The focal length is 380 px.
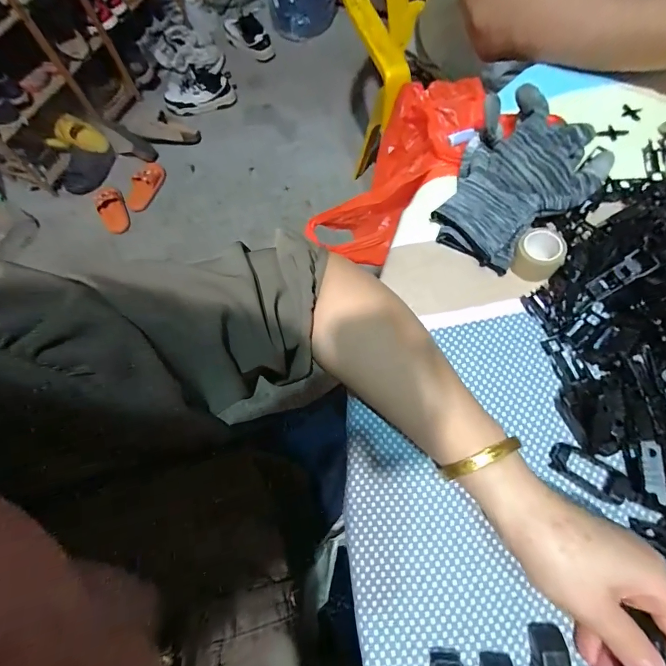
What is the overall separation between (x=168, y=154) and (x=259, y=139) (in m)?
0.41

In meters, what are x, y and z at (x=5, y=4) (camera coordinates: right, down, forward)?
(-1.060, -1.065, 1.220)

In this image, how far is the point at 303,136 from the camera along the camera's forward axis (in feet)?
5.00

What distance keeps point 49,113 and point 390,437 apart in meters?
1.95

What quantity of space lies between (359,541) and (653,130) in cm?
47.2

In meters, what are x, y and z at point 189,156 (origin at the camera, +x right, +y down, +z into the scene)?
(-0.600, -0.737, 1.576)

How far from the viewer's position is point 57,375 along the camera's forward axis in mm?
167

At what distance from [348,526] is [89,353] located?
204 mm

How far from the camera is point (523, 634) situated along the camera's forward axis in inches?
9.39

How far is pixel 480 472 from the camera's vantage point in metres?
0.22

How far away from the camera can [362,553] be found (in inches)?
10.33

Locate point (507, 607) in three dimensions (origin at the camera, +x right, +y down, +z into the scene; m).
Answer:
(0.113, 0.178, 0.244)

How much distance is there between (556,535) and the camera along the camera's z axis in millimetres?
199

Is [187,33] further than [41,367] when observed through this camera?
Yes

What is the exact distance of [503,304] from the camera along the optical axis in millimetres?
315

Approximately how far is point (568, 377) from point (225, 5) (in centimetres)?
259.9

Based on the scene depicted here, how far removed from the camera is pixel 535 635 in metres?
0.24

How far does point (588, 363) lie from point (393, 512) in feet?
0.62

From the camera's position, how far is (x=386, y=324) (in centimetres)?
25.8

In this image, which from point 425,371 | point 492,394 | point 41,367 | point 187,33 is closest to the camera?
point 41,367

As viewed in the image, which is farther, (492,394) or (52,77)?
(52,77)

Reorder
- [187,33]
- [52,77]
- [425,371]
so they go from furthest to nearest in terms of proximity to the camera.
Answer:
[187,33]
[52,77]
[425,371]

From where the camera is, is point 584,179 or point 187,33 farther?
point 187,33
